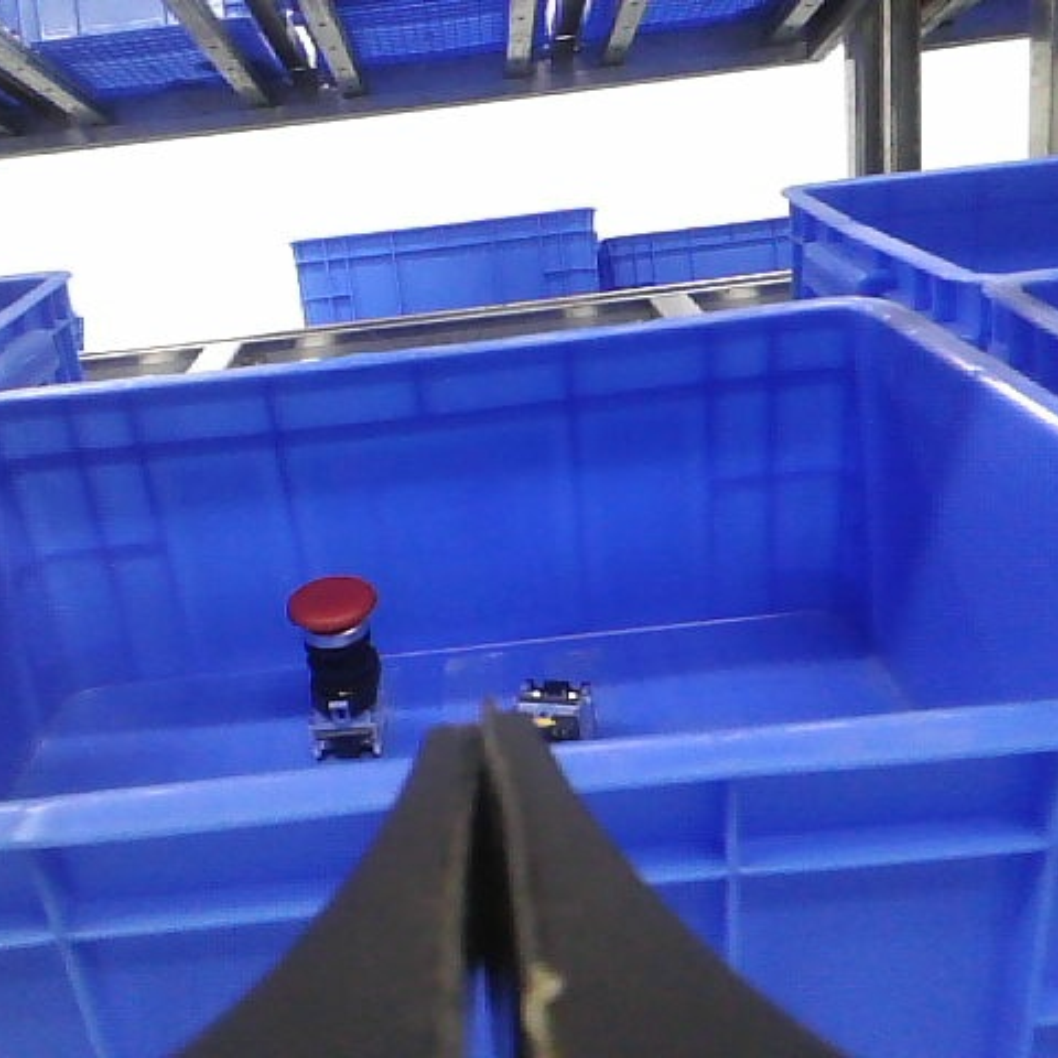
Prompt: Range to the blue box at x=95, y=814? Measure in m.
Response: 0.216 meters.

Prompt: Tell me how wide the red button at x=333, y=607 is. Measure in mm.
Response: 39 millimeters.

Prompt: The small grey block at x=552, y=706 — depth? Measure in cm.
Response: 45.0 centimeters.

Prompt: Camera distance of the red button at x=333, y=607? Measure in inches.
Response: 18.2 inches.

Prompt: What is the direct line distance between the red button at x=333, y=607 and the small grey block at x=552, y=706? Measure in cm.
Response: 10.1 centimeters.

